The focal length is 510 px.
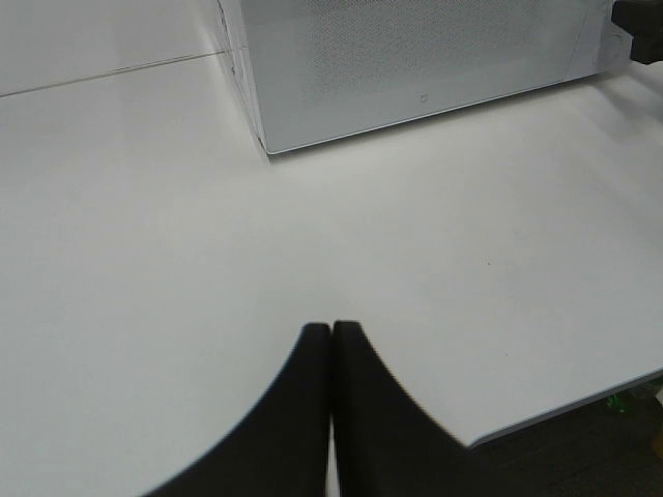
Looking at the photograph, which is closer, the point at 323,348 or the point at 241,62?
the point at 323,348

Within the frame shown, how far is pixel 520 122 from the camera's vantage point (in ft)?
1.781

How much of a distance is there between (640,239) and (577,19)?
0.225 metres

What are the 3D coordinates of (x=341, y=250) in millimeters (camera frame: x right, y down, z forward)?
(10, 21, 437)

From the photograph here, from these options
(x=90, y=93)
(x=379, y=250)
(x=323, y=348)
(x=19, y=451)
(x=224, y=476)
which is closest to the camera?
(x=224, y=476)

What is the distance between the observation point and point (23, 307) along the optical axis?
0.412 m

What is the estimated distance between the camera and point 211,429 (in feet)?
1.110

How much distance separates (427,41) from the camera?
1.518 ft

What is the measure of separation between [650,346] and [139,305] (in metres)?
0.382

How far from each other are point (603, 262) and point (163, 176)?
40.7 centimetres

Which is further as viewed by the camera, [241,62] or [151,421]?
[241,62]

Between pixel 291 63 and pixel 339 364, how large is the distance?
0.367 m

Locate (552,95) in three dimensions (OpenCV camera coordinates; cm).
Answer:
(24.7, -14.4, 57.1)

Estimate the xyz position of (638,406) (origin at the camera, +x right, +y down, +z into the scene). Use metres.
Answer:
(0.698, 0.408, 1.167)

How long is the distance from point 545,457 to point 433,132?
895 mm

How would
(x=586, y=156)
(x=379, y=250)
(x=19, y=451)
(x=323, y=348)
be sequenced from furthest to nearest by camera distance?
(x=586, y=156) > (x=379, y=250) > (x=19, y=451) > (x=323, y=348)

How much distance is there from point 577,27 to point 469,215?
0.229 m

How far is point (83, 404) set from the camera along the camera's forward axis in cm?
35.4

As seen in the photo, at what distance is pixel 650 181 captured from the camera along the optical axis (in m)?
0.478

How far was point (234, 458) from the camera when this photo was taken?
0.066m

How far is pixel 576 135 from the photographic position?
525mm

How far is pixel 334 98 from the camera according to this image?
0.473m
